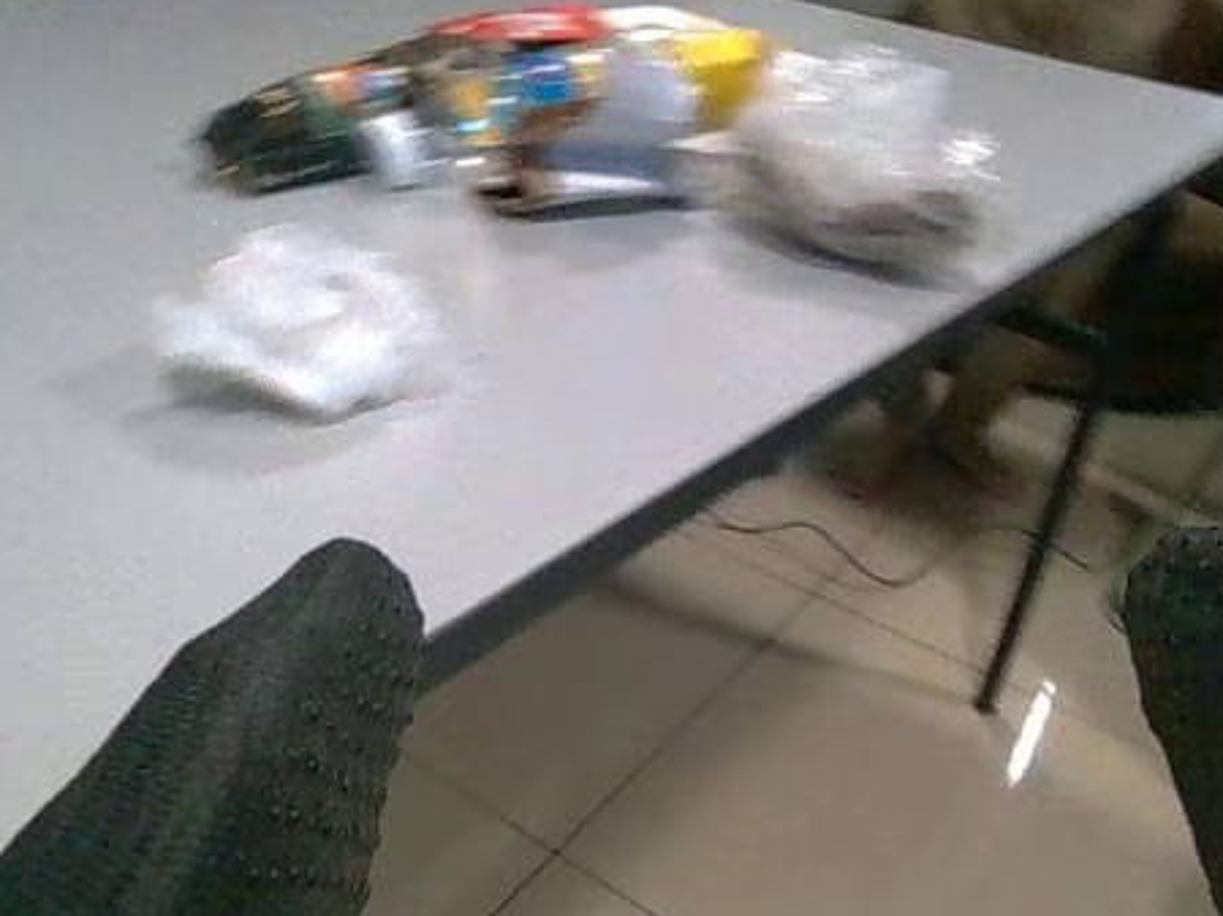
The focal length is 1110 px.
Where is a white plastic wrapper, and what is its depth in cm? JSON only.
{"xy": [303, 319], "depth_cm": 29.2}
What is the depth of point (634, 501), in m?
0.287
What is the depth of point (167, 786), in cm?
6.4
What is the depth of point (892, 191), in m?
0.428
